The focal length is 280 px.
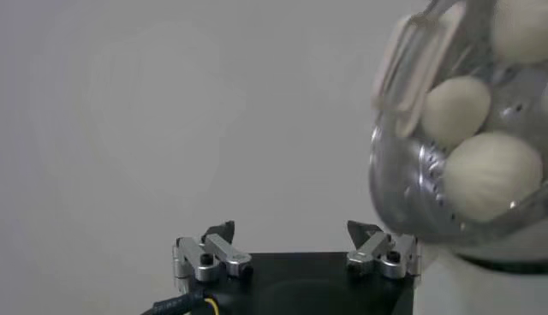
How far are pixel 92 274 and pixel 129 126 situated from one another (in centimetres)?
36.2

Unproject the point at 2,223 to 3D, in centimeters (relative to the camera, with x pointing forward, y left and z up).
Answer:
(64.6, 63.6, -14.7)

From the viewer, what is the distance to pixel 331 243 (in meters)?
0.616

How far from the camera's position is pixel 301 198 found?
0.602 metres

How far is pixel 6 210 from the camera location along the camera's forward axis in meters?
0.643

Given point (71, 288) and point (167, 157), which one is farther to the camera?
point (71, 288)

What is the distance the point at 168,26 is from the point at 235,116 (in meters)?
0.228

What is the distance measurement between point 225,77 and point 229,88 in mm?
23

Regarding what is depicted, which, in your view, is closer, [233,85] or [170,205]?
[233,85]

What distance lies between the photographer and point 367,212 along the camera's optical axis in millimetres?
603

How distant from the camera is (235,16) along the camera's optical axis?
21.81 inches

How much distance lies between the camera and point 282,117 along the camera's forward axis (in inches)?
22.67

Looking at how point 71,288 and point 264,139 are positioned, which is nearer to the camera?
point 264,139

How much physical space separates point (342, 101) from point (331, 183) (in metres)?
0.171

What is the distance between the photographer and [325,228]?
24.07 inches

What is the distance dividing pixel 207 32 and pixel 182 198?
349 mm

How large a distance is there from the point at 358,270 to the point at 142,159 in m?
0.570

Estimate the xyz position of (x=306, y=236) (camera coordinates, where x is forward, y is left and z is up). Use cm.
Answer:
(61.5, -6.6, -16.7)

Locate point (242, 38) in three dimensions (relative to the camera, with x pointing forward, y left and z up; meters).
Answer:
(0.558, 0.068, 0.243)

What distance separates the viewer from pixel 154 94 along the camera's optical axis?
0.589 metres

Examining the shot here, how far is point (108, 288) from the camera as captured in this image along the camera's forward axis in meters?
0.654
